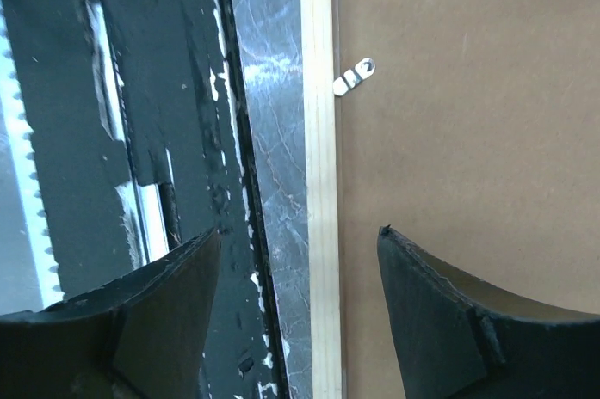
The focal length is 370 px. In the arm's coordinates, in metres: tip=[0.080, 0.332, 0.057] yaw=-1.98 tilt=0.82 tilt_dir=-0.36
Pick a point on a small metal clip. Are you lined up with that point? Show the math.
Small metal clip: at (355, 74)
Going straight down, the gripper lands at: (303, 219)
Offset right in the image ~ 0.027 m
Offset up in the image ~ 0.074 m
Image right, in the arm's axes = (cos(yaw), sin(yaw)) = (cos(-1.98), sin(-1.98)) = (-0.398, -0.917)
Image up, in the arm's axes = (-sin(yaw), cos(yaw)) = (0.917, -0.398)
Move = offset right * image right + offset up * image up = 0.027 * (-0.398, -0.917) + 0.074 * (0.917, -0.398) = (0.057, -0.054) m
Target = tip + move = (0.080, 0.332) + (0.057, -0.054) = (0.137, 0.278) m
Length of the move = sqrt(0.057**2 + (-0.054)**2) = 0.079 m
Lined up (within 0.02 m)? 0.079 >= 0.02, so no
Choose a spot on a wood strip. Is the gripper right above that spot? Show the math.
Wood strip: at (318, 44)
Going straight down, the gripper lands at: (303, 219)
Offset right in the image ~ 0.007 m
Offset up in the image ~ 0.087 m
Image right, in the arm's axes = (cos(yaw), sin(yaw)) = (cos(-1.98), sin(-1.98)) = (-0.398, -0.917)
Image up, in the arm's axes = (-sin(yaw), cos(yaw)) = (0.917, -0.398)
Move = offset right * image right + offset up * image up = 0.007 * (-0.398, -0.917) + 0.087 * (0.917, -0.398) = (0.077, -0.041) m
Target = tip + move = (0.080, 0.332) + (0.077, -0.041) = (0.157, 0.291) m
Length of the move = sqrt(0.077**2 + (-0.041)**2) = 0.087 m
Lined up (within 0.02 m)? 0.087 >= 0.02, so no
